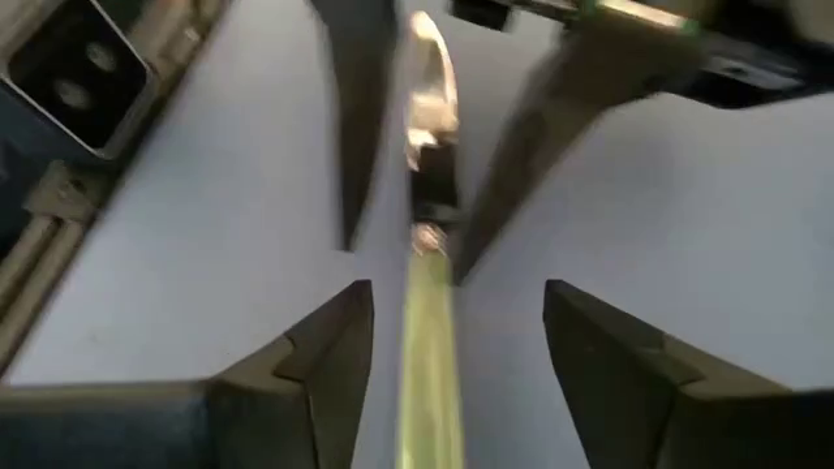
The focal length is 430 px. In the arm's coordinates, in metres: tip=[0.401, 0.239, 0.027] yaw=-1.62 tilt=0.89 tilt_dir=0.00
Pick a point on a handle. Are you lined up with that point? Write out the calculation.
Handle: pixel (430, 331)
Spot straight below the gripper: (455, 335)
Error right in the image: about -0.007 m
Error up in the image: about 0.001 m
Image right, in the arm's axes = (cos(yaw), sin(yaw)) = (cos(-1.62), sin(-1.62)) = (-0.049, -0.999)
Image up, in the arm's axes = (-sin(yaw), cos(yaw)) = (0.999, -0.049)
Move = error right * image right + error up * image up = -0.007 * (-0.049, -0.999) + 0.001 * (0.999, -0.049) = (0.001, 0.007) m
Target = tip + move = (0.401, 0.239) + (0.001, 0.007) = (0.402, 0.246) m
Length of the move = sqrt(0.001^2 + 0.007^2) = 0.007 m
Lined up (within 0.02 m)? 0.007 < 0.02, so yes
